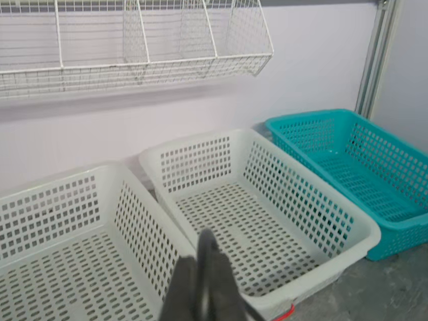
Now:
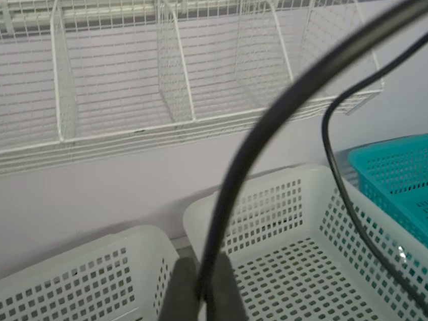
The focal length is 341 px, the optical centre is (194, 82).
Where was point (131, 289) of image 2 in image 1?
[97, 210]
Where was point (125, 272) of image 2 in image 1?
[93, 196]
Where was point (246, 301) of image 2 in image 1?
[186, 218]
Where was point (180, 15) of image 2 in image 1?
[140, 2]
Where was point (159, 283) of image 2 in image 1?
[120, 201]
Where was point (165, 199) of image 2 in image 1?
[124, 153]
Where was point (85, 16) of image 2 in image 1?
out of view
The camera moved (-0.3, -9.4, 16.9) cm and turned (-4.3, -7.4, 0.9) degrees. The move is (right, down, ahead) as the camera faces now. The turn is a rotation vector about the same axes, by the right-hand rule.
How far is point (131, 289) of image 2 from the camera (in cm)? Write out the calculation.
Same point in image 1: (97, 210)
Lens distortion: small, but non-square pixels can throw off triangulation
Depth by eye ≈ 45.8 cm
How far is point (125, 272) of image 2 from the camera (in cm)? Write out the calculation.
Same point in image 1: (93, 196)
Lens distortion: small, but non-square pixels can throw off triangulation
Depth by eye ≈ 45.1 cm
